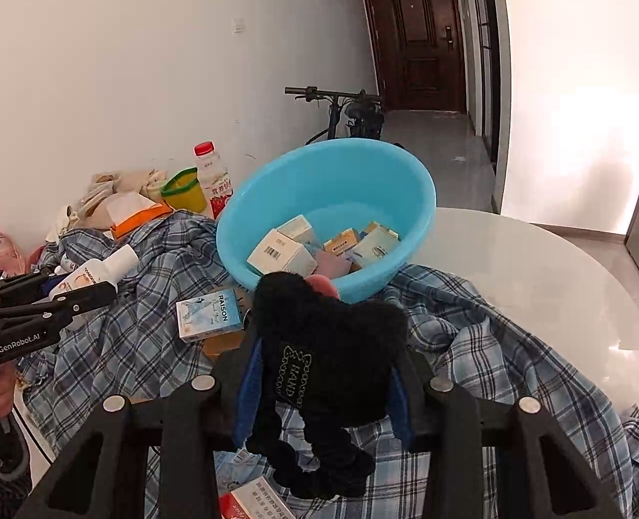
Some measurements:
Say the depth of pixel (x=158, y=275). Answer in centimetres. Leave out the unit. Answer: 47.3
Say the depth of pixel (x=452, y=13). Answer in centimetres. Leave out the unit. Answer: 262.9
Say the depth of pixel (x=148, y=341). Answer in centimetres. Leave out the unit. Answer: 38.8
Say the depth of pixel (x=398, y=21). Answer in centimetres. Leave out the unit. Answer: 297.7
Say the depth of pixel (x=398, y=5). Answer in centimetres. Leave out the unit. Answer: 281.5
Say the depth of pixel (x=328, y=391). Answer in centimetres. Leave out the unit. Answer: 9.1
